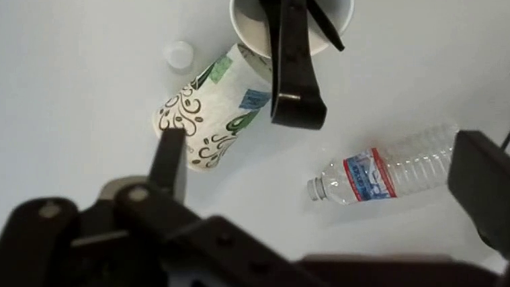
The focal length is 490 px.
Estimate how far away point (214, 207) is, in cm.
65.9
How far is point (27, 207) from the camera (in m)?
0.107
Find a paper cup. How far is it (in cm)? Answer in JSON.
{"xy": [216, 104], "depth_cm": 46.8}
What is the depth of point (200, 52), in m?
0.510
